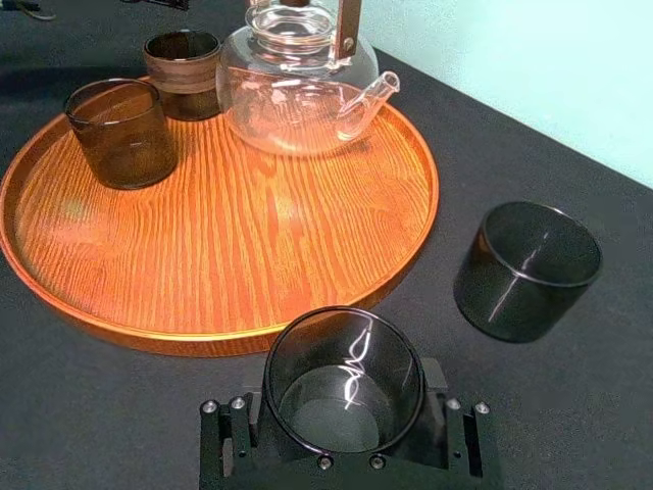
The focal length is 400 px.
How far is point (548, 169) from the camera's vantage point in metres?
0.359

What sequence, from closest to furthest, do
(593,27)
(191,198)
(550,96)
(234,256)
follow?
(234,256) < (191,198) < (593,27) < (550,96)

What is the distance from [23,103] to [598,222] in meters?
0.537

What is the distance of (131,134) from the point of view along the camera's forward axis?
27.9cm

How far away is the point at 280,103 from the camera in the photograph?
30.7 centimetres

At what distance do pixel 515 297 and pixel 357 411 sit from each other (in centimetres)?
10.2

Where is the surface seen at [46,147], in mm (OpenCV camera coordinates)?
(-240, -88, 338)

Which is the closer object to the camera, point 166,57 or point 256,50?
point 256,50

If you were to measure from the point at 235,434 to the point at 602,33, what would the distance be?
1.342ft

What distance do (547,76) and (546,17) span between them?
0.165ft

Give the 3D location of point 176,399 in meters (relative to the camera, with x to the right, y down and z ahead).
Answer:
(-0.080, 0.078, 0.209)

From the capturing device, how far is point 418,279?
27.0cm

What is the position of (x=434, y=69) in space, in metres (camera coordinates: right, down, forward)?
(0.127, -0.219, 0.483)

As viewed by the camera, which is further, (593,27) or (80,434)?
(593,27)

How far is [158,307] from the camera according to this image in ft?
0.790

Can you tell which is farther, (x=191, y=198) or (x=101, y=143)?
(x=191, y=198)

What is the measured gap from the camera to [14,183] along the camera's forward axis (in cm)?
29.6

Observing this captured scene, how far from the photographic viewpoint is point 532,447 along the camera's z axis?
0.658 feet

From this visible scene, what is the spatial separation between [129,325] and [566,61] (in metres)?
0.420

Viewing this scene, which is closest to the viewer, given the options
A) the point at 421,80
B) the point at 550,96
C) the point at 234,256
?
the point at 234,256

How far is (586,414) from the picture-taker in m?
0.213

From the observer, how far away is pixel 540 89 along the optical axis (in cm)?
39.4

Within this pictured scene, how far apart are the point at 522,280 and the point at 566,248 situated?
0.057 m
